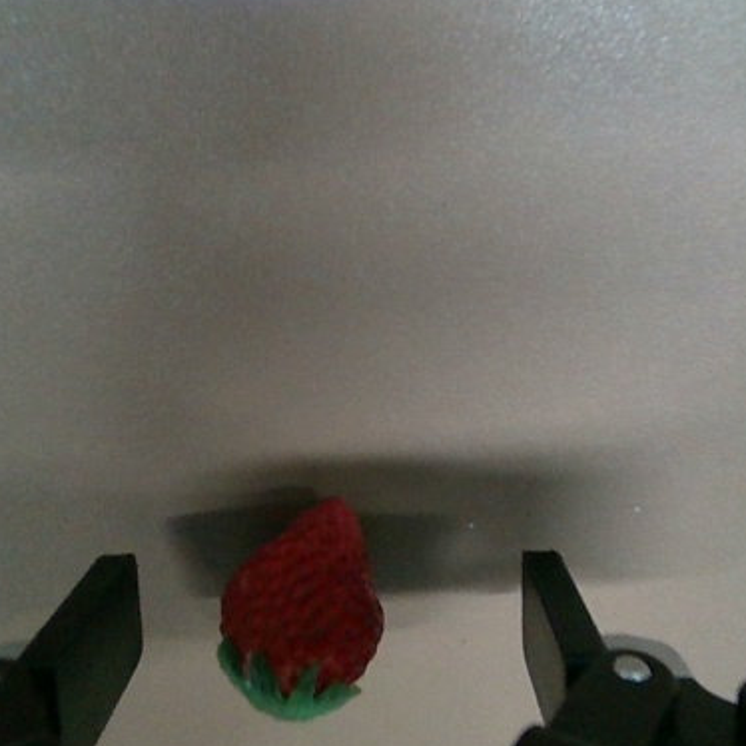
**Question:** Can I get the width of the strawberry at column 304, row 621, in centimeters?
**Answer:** I'd estimate 3.1 centimeters.

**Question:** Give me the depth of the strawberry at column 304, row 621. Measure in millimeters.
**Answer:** 135 millimeters, roughly.

